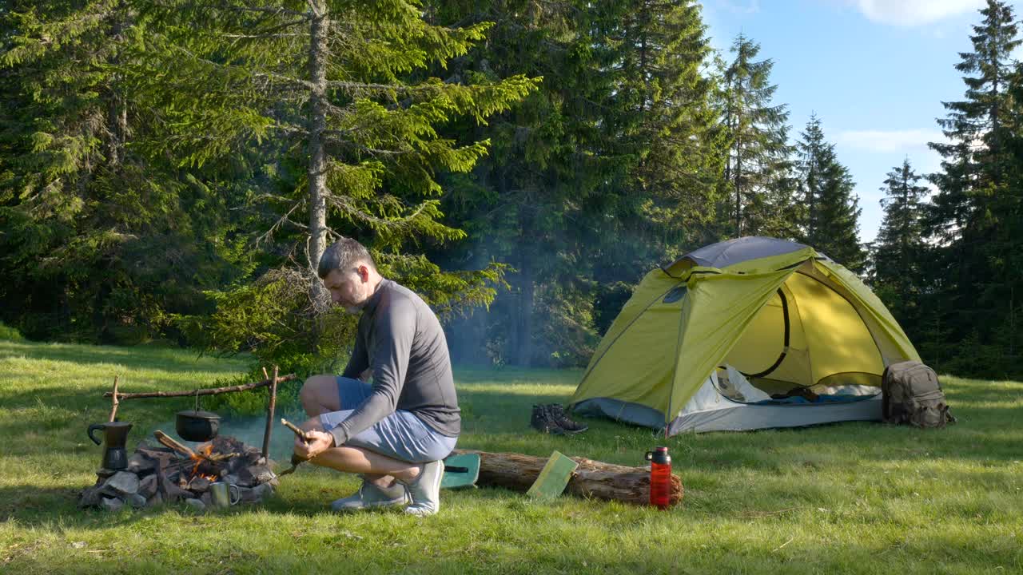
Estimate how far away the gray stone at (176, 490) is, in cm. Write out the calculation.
Opposite edges: (159, 493), (193, 494)
Real span ≈ 19.2 cm
Apparent span = sqrt((193 - 159)^2 + (494 - 493)^2) = 34 px
Focal length ≈ 770 px
Depth = focal length * real span / apparent span = 770 * 19.2 / 34 = 434.8 cm
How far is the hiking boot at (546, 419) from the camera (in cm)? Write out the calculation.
Opposite edges: (530, 425), (559, 425)
Real span ≈ 27.9 cm
Apparent span = 559 - 530 = 29 px
Depth = focal length * real span / apparent span = 770 * 27.9 / 29 = 740.8 cm
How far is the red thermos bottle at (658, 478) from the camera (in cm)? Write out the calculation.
Opposite edges: (659, 446), (661, 509)
Real span ≈ 35.0 cm
Apparent span = sqrt((661 - 659)^2 + (509 - 446)^2) = 63 px
Depth = focal length * real span / apparent span = 770 * 35.0 / 63 = 427.8 cm
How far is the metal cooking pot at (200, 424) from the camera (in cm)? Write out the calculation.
Opposite edges: (175, 425), (219, 425)
Real span ≈ 25.3 cm
Apparent span = 219 - 175 = 44 px
Depth = focal length * real span / apparent span = 770 * 25.3 / 44 = 442.8 cm
